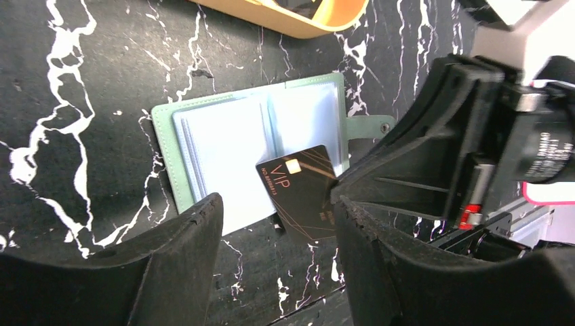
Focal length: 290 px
Prompt: How far apart sideways are the gripper tips and the black credit card at (298, 176), and in what direction? Use cm. Just the number. Positive means left.
Response: -1.5

Prompt: what is distance of the black credit card at (298, 176) to the camera
Use cm. Just the number.
Response: 22.0

